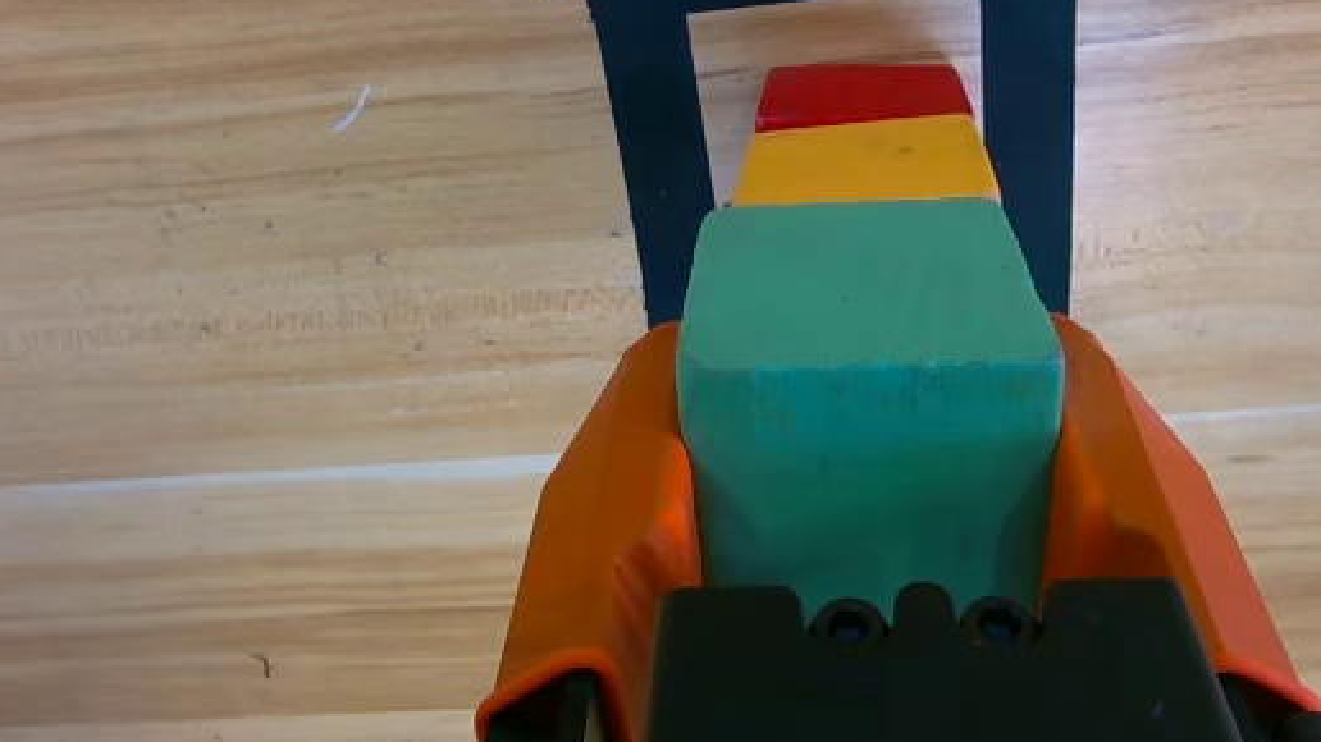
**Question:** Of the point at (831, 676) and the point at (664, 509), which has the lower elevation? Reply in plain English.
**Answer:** The point at (664, 509) is lower.

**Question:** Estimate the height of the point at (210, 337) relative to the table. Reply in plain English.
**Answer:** It's 0 mm up.

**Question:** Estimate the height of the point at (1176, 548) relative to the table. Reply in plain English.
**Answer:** It's 144 mm up.

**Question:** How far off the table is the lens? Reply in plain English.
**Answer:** The camera is at 219 mm.

